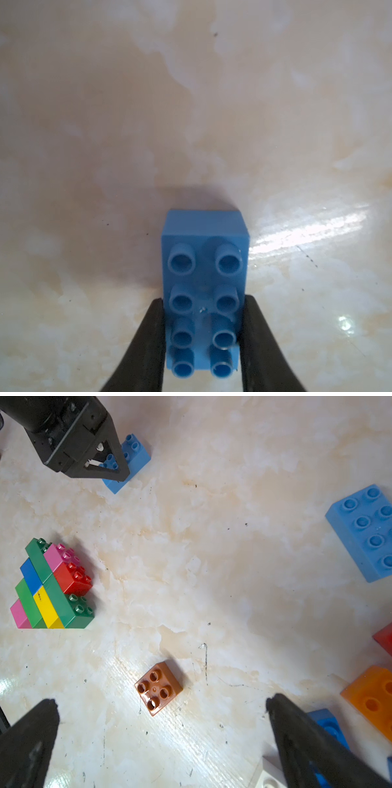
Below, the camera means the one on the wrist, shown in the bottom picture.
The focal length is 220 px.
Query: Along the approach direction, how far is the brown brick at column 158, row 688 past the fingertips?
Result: The approach depth from the fingertips to the brown brick at column 158, row 688 is about 0.082 m.
